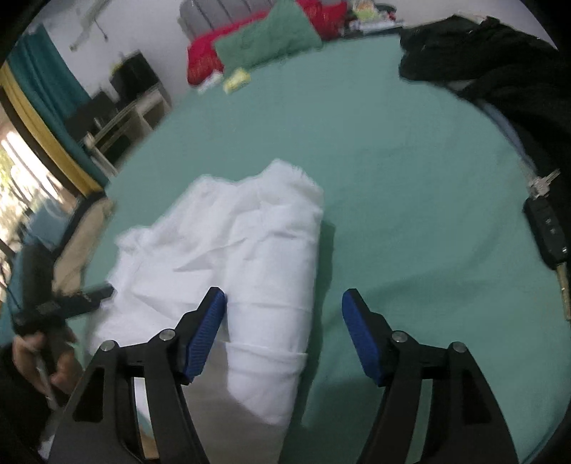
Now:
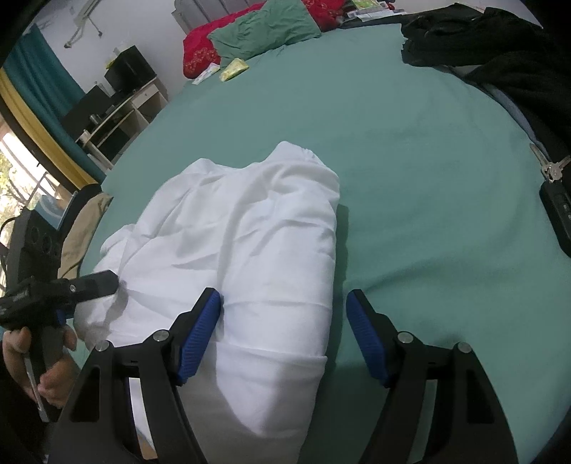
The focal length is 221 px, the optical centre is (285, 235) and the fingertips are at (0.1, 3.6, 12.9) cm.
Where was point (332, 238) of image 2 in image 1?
[313, 249]
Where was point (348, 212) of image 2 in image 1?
[335, 227]
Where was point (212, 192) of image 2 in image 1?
[210, 204]
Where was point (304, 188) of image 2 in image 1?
[291, 202]
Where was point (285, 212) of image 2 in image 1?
[273, 223]
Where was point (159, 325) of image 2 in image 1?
[164, 324]
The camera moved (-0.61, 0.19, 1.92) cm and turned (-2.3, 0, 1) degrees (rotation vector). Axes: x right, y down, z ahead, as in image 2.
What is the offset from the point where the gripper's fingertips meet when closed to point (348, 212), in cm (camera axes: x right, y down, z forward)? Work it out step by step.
Same point in image 1: (335, 227)
Lens distortion: too large to triangulate
Depth ≈ 15.3 cm
Right of the camera ≈ 4.5 cm
Down from the camera ≈ -1.7 cm
From the fingertips = (right, down, depth) − fingertips = (4.5, -1.7, 15.3) − (0.1, 3.6, 12.9) = (4.4, -5.3, 2.4) cm
If I closed now, would that point be between the fingertips? no
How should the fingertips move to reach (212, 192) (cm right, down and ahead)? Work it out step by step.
Same point in image 1: (210, 204)
Lens distortion: small
Without the rotation = (210, 204) rotated by (2.3, 0, -1) degrees = (209, 196)
Disparity in y = 196 − 192 = 4 px, too small to triangulate
Depth ≈ 15.6 cm
Right of the camera ≈ -5.5 cm
Down from the camera ≈ -3.2 cm
From the fingertips = (right, down, depth) − fingertips = (-5.5, -3.2, 15.6) − (0.1, 3.6, 12.9) = (-5.6, -6.8, 2.7) cm
If I closed now, would that point be between the fingertips? no
